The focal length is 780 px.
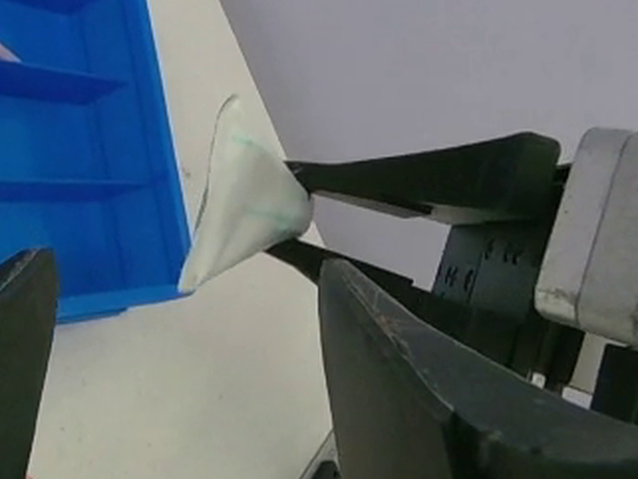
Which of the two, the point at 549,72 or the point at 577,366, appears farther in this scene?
the point at 549,72

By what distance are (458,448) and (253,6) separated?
86.3 centimetres

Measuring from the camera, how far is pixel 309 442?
816 mm

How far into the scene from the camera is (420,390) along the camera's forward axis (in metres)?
0.086

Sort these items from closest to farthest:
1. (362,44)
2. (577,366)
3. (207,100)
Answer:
1. (577,366)
2. (207,100)
3. (362,44)

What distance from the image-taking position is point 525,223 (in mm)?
230

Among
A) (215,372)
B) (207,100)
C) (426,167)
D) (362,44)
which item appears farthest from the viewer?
(362,44)

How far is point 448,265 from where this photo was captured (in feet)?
0.936

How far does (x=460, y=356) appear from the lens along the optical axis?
99mm

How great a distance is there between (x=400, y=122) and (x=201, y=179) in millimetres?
244

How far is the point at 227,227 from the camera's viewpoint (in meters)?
0.201

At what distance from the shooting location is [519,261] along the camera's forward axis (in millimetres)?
226

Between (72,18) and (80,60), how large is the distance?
0.120 ft

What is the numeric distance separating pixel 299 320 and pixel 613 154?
697mm

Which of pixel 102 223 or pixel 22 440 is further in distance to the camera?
pixel 102 223

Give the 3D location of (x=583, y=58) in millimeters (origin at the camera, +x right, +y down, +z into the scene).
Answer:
(251, -174, 777)

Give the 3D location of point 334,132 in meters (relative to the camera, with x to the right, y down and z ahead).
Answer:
(0.017, -0.124, 0.903)

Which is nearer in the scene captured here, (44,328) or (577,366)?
(44,328)

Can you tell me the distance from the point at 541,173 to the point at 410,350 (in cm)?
13.1

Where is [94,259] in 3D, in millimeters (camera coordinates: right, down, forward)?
(-177, 16, 603)

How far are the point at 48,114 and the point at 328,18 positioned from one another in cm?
37.1

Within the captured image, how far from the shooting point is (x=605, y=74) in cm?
77.7

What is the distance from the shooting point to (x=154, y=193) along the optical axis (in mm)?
589
